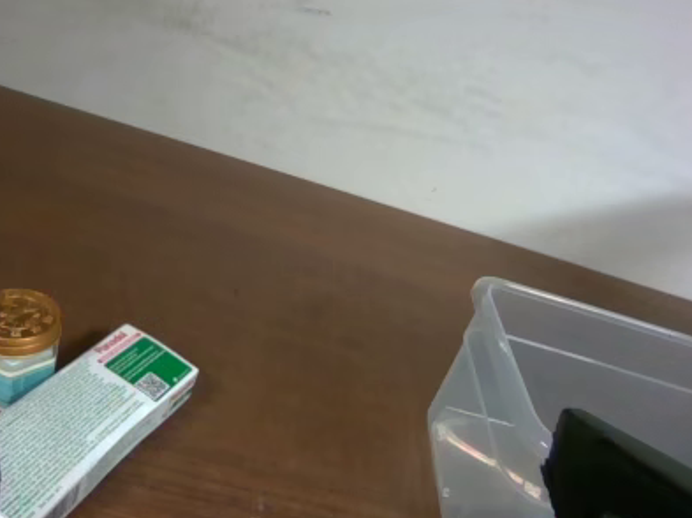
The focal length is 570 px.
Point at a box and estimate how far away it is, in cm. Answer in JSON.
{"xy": [67, 432], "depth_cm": 24.8}
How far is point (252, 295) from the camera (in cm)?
42.5
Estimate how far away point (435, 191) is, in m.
0.634
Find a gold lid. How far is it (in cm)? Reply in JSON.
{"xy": [16, 319], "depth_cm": 26.6}
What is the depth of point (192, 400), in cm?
32.1
